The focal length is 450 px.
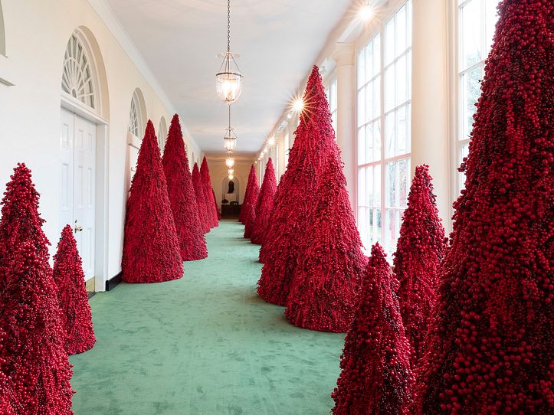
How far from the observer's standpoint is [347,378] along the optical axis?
202cm

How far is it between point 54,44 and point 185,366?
3.01 metres

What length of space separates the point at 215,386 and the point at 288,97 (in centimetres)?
842

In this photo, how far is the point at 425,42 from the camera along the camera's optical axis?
12.5 ft

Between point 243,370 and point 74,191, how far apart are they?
304 cm

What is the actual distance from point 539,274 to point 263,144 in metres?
18.4

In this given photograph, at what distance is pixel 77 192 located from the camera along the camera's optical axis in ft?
16.8

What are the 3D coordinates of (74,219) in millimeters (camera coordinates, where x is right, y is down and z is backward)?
(-2329, 136, -5067)

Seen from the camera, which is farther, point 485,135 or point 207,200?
point 207,200

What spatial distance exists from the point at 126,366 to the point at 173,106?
9.09 meters

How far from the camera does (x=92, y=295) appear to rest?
5.53 meters

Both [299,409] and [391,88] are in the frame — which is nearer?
[299,409]

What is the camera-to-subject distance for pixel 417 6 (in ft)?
12.7

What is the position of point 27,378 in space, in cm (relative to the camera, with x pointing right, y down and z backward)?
(-114, 78, -202)

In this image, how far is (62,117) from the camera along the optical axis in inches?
180

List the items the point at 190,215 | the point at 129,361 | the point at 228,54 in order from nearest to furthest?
the point at 129,361 < the point at 228,54 < the point at 190,215

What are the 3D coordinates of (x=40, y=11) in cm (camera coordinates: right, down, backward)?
(-197, -163, -360)

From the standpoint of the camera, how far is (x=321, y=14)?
5.76 m

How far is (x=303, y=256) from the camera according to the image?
14.2 feet

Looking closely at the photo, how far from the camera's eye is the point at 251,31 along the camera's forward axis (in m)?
6.27

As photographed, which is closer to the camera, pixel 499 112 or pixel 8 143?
pixel 499 112

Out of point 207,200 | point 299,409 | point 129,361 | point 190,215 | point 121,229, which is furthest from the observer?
point 207,200

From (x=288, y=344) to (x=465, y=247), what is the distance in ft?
8.64
